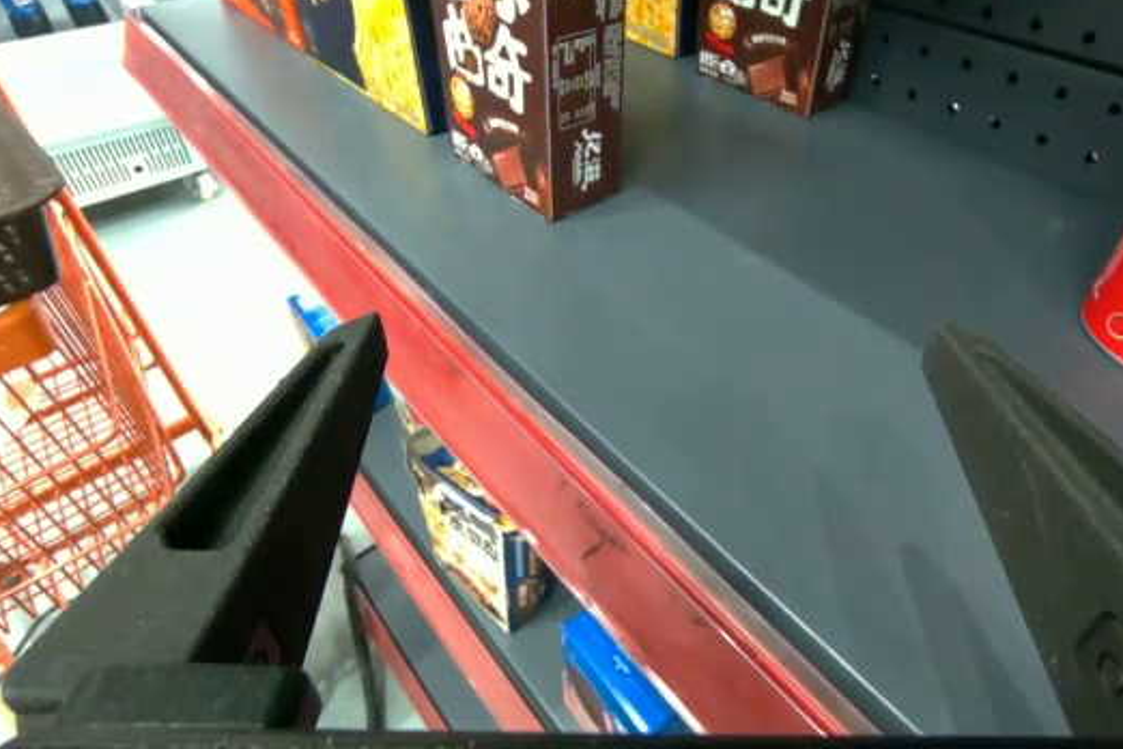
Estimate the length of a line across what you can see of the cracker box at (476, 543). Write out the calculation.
Physical span ≈ 16.5 cm
Opposite edges: (407, 461), (534, 611)
Span in pixels = √((534 − 407)² + (611 − 461)²) = 197 px
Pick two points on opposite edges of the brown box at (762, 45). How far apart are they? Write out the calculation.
Physical span ≈ 9.3 cm
Opposite edges: (700, 45), (853, 45)
Span in pixels = 853 − 700 = 153 px
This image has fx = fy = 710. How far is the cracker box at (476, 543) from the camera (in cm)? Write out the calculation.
Distance from the camera = focal length × physical span ÷ span in pixels = 710 × 16.5 ÷ 197 = 59.5 cm
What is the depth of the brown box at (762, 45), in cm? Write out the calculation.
Distance from the camera = focal length × physical span ÷ span in pixels = 710 × 9.3 ÷ 153 = 43.2 cm
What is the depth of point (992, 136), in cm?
38.1
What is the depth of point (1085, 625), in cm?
8.3
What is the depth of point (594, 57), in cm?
30.3
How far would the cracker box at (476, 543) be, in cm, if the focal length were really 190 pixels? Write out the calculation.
Distance from the camera = focal length × physical span ÷ span in pixels = 190 × 16.5 ÷ 197 = 15.9 cm
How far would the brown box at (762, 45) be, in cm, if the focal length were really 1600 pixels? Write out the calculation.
Distance from the camera = focal length × physical span ÷ span in pixels = 1600 × 9.3 ÷ 153 = 97.3 cm
